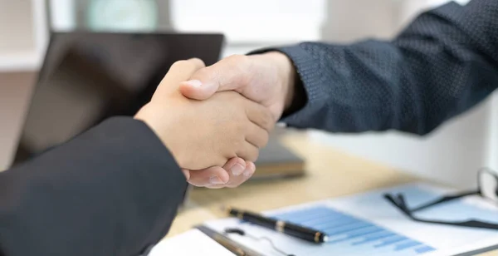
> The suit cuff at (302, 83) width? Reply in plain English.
Maybe 10.0 cm.
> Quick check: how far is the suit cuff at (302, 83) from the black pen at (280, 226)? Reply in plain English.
I'd say 17.2 cm.
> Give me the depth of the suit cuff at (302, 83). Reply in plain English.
It's 94.2 cm away.
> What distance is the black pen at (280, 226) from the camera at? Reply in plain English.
Estimated at 93.2 cm.
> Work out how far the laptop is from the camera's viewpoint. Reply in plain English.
Maybe 110.9 cm.
